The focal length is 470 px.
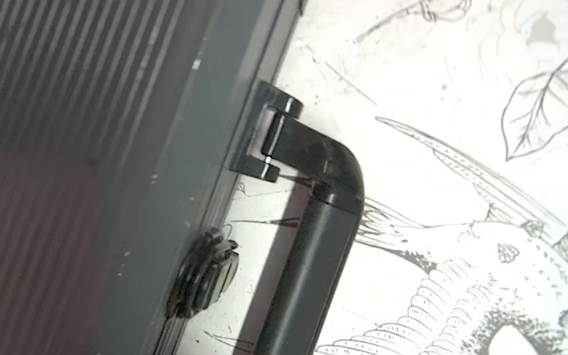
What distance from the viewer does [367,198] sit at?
0.776 feet

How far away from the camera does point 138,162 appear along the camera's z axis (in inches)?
5.63

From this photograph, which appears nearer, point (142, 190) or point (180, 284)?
point (142, 190)

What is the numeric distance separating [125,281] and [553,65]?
0.206 metres

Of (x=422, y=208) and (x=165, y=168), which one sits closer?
(x=165, y=168)

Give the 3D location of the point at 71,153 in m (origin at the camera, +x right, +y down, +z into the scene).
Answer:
(-0.071, -0.007, 0.145)

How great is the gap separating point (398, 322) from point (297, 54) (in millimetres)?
128

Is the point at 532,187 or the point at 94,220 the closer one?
the point at 94,220

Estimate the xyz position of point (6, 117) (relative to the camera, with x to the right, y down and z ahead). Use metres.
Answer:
(-0.097, -0.019, 0.147)

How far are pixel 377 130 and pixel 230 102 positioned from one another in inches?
4.16

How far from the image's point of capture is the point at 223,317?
23.9 centimetres

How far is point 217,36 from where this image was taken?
144 mm

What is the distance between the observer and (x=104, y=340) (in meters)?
0.144

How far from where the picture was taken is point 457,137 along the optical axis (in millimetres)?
234

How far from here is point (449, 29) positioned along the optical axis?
9.27 inches

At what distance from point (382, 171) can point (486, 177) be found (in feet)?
0.146

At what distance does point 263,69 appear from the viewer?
178mm

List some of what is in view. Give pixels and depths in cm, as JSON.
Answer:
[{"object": "handle", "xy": [306, 269], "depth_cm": 21.5}]
